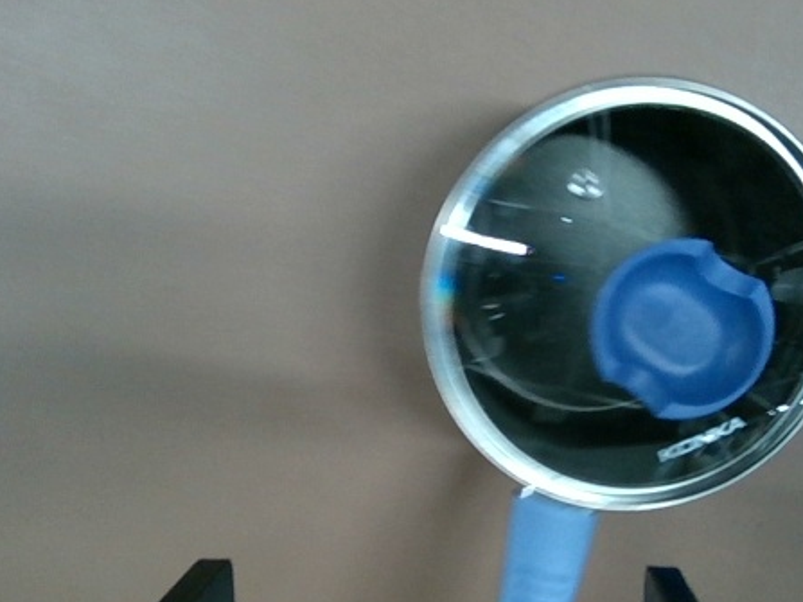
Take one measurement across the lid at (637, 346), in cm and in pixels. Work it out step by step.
Real span: about 17.6 cm
Endpoints: (637, 79), (637, 507)
Span in pixels = 507 - 79 = 428 px
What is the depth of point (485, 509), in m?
0.383
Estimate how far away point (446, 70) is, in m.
0.334
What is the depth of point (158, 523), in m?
0.373
